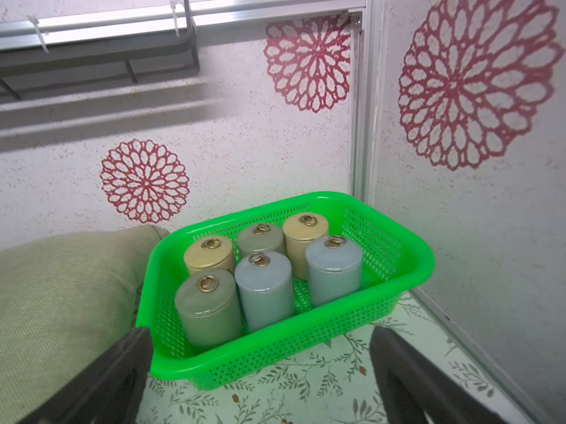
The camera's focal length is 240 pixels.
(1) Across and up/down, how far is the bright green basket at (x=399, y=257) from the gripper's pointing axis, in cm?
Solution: 20.2 centimetres to the right, 13.0 centimetres down.
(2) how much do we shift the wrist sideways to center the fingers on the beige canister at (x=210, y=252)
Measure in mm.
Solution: 83 millimetres to the left.
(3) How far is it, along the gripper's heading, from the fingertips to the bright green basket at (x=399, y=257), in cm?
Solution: Approx. 22.3 centimetres.
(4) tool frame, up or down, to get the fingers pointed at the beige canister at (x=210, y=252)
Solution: Down.
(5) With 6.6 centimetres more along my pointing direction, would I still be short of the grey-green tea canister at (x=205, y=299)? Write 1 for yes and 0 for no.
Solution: 1
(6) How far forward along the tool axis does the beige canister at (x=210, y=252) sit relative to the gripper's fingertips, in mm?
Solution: Approx. 247 millimetres.
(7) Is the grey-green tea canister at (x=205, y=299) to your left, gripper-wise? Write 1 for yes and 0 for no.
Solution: 1
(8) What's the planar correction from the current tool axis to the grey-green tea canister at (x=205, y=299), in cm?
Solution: 7.0 centimetres to the left, 13.8 centimetres down.
